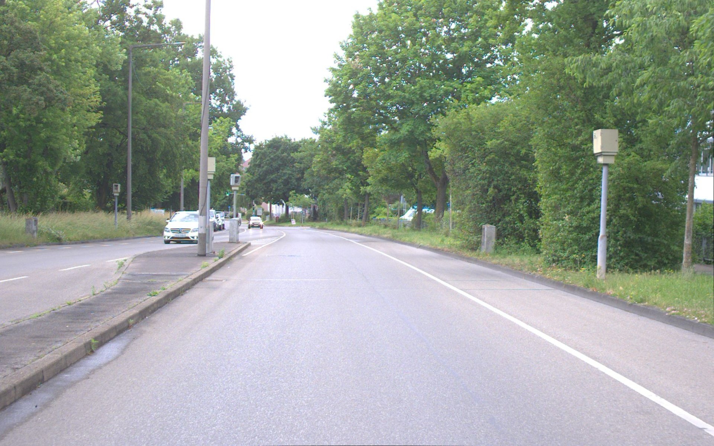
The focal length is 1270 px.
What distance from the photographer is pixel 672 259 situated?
2745cm

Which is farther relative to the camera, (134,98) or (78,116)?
(134,98)

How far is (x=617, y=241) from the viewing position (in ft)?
80.1

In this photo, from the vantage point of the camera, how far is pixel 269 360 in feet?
41.9

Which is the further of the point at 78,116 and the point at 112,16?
the point at 112,16

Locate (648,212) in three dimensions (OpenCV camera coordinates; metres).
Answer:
(6.35, -0.13, 27.56)

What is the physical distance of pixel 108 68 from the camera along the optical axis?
67944 millimetres

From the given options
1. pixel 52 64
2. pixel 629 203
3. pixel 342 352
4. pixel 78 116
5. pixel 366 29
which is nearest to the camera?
pixel 342 352

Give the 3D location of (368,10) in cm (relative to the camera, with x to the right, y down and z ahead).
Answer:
(76, -1137, 6994)

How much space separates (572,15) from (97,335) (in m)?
19.0

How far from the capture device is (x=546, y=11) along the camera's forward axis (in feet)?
97.9

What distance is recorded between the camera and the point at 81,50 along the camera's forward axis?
59.8m

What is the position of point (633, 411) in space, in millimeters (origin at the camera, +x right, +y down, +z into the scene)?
(2131, 1467, 9719)

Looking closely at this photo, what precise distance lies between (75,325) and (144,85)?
65.2m

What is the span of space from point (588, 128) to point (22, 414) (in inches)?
797

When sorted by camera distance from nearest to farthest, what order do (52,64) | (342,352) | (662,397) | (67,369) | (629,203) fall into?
1. (662,397)
2. (67,369)
3. (342,352)
4. (629,203)
5. (52,64)

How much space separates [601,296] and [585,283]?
78.5 inches

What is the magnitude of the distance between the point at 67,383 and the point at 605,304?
1190cm

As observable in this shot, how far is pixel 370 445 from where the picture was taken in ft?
27.1

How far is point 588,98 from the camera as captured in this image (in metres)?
27.8

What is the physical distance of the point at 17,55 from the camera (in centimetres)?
5144

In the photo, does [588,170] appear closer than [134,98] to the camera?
Yes

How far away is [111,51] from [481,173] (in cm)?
2720
